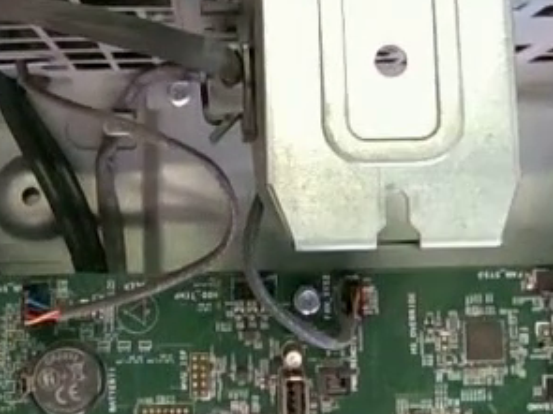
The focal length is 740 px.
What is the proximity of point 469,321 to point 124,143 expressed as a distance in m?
0.119

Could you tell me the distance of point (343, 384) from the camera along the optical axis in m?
0.219

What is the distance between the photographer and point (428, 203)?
142 mm

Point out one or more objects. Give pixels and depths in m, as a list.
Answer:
- bracket (390,57): 0.143 m
- board (456,375): 0.226 m

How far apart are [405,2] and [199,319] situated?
0.379 ft

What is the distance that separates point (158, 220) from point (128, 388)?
0.171 ft

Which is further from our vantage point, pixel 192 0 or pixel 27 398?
pixel 27 398

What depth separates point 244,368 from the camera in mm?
220

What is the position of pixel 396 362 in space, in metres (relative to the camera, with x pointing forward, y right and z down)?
(0.224, 0.035, 0.046)

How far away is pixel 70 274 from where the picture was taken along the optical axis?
9.09 inches

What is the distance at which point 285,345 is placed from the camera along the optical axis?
0.221 metres

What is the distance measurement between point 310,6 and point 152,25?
0.101 feet

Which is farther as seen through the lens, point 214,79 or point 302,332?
point 302,332

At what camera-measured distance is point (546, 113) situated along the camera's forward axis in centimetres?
24.5

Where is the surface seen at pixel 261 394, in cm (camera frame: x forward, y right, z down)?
(22.0, -0.5, 5.5)

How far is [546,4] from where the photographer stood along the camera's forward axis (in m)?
0.169

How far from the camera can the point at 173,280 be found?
21.7 centimetres

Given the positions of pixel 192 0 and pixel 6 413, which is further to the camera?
pixel 6 413
